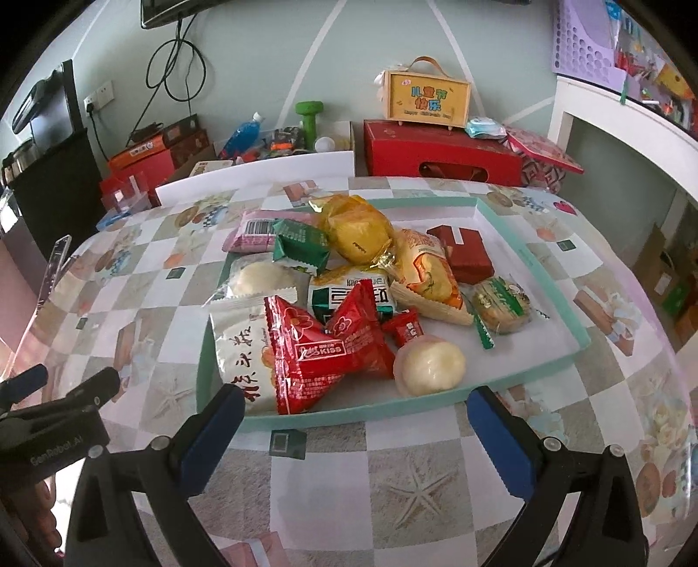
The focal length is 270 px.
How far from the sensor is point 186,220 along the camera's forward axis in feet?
1.118

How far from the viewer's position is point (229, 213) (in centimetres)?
34.2

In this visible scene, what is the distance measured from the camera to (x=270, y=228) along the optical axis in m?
0.245

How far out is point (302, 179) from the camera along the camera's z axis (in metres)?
0.423

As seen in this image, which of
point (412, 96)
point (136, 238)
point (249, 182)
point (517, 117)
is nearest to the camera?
point (136, 238)

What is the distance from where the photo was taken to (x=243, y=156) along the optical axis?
1.759 ft

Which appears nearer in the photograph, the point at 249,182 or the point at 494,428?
the point at 494,428

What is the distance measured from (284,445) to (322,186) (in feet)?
1.142

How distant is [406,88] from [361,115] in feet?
0.553

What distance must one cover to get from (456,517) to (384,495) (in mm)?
49

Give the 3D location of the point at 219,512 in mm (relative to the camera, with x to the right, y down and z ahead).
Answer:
(-87, 133, 120)

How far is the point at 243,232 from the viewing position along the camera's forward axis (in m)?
0.239

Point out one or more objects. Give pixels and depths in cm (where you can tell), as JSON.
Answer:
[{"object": "green wrapper", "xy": [501, 303], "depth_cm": 18.8}, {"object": "white-green packet", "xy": [341, 293]}, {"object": "wrapped white bun", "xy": [257, 277], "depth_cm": 19.1}]

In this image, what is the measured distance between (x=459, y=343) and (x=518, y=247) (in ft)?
0.449

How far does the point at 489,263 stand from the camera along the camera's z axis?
21.8 cm

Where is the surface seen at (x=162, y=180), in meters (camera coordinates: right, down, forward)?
(-0.472, -0.314, 0.483)

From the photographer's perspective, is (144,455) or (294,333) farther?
(294,333)

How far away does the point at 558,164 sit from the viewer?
0.410 metres
